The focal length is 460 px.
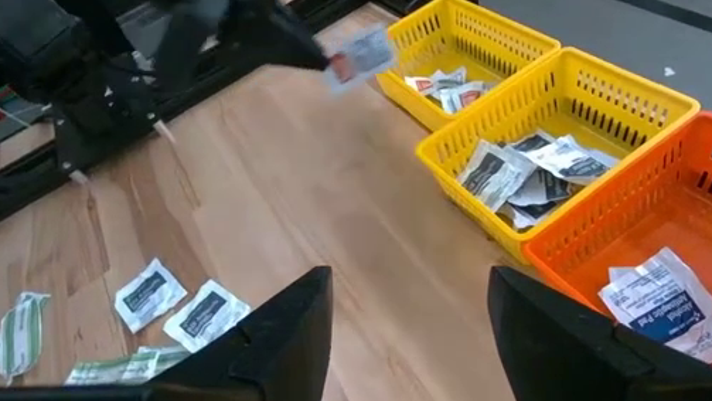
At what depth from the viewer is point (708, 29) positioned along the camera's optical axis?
1607mm

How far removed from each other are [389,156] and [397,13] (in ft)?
0.788

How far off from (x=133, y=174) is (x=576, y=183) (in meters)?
0.454

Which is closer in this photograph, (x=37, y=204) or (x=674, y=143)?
(x=674, y=143)

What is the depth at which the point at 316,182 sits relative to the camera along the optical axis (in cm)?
42.7

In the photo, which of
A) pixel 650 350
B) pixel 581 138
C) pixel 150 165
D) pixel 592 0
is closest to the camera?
pixel 650 350

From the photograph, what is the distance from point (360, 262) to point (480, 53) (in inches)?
9.54

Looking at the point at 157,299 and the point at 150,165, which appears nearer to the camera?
the point at 157,299

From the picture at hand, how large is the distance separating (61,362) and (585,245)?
16.37 inches

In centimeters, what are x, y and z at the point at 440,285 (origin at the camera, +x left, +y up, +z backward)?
(-6.1, -6.0, -32.2)

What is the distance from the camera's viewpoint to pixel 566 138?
13.35 inches

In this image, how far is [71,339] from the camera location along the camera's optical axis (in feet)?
1.298

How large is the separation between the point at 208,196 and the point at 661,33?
6.154 feet

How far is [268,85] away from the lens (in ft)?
1.819

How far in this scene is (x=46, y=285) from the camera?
1.475 feet

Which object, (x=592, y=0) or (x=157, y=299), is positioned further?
(x=592, y=0)

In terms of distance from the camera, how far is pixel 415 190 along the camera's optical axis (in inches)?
15.09

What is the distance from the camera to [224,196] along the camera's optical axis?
1.486 feet

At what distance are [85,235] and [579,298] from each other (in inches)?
18.30

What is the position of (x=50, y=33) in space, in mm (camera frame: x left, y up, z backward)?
(299, 164, -457)

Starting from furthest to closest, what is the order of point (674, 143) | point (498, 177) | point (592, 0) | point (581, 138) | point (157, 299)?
point (592, 0), point (157, 299), point (581, 138), point (498, 177), point (674, 143)

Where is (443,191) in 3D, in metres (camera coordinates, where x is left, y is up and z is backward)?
(-0.073, 0.007, -0.374)

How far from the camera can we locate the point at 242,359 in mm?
64
